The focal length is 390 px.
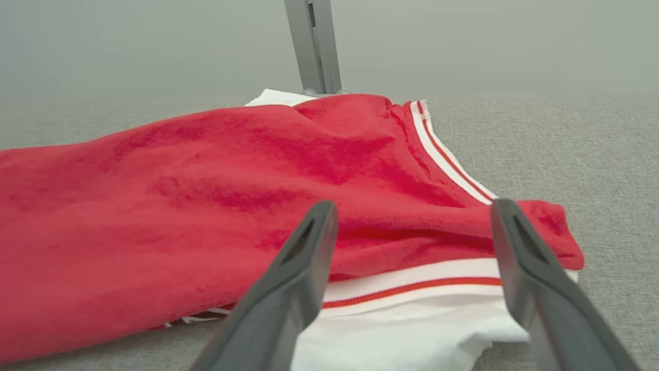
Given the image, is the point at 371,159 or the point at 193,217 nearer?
the point at 193,217

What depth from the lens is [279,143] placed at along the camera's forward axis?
0.274 metres

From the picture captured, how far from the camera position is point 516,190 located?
9.64 inches

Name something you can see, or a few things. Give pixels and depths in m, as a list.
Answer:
- striped cuff (415, 284): 0.180 m

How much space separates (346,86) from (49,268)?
589 millimetres

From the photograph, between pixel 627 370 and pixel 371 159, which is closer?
pixel 627 370

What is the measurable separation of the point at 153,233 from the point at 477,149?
0.225 metres

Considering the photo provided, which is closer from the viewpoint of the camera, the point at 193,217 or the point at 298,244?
the point at 298,244

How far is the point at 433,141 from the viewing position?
11.71 inches

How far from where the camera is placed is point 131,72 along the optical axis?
2.705 feet

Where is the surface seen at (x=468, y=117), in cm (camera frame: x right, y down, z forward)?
(12.6, -6.2, 34.0)

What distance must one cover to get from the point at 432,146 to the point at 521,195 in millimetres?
76

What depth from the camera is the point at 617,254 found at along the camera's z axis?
193 millimetres

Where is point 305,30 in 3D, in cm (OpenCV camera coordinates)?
(-4.0, -27.3, 69.6)

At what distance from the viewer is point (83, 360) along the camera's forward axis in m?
0.201

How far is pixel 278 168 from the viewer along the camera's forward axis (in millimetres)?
264

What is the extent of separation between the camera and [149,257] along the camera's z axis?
21.6 centimetres

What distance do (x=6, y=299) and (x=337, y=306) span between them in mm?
161
